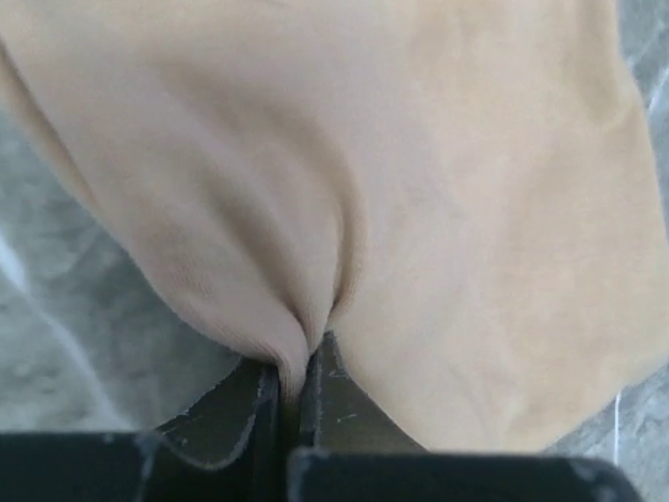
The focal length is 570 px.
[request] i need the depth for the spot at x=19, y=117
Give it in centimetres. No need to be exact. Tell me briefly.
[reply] About 16 centimeters from the camera.
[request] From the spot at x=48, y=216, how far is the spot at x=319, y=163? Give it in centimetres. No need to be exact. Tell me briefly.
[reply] 9 centimeters
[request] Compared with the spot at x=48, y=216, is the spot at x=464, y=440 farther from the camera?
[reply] Yes.
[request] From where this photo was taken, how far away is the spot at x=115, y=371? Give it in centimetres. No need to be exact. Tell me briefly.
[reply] Somewhere near 18 centimeters.
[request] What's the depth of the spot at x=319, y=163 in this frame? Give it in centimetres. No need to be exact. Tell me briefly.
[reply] Estimated at 19 centimeters.
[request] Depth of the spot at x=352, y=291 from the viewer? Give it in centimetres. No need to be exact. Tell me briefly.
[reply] Close to 19 centimeters.
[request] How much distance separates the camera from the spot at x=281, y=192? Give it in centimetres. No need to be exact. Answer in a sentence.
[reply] I'd estimate 17 centimeters.
